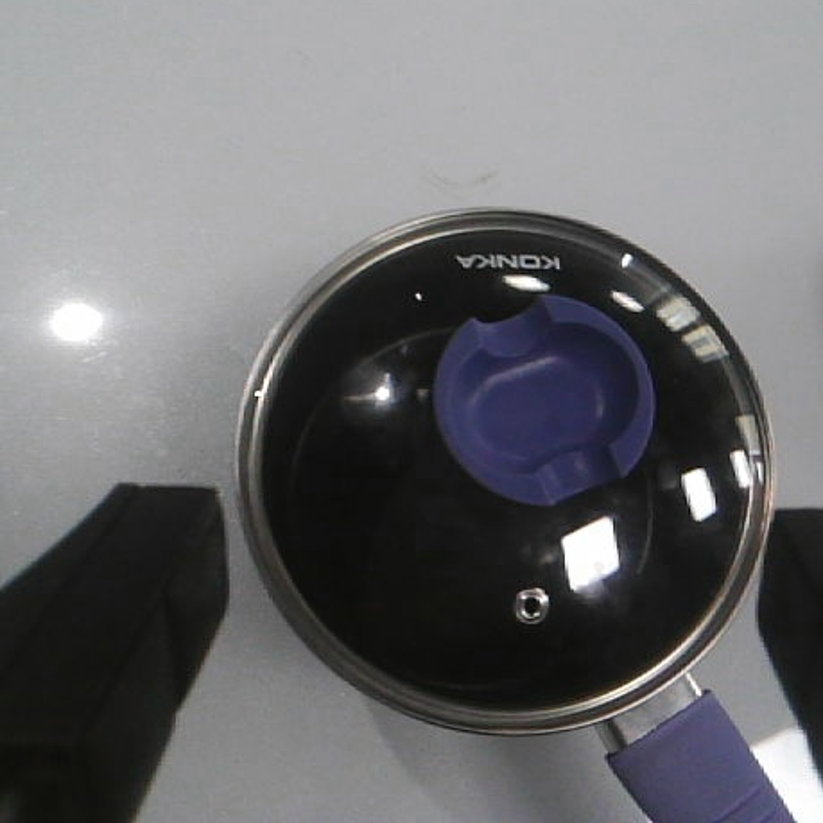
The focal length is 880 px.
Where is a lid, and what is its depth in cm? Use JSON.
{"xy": [502, 483], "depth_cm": 23.0}
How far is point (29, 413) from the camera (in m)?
0.352
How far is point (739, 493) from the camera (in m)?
0.287
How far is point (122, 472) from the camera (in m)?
0.349
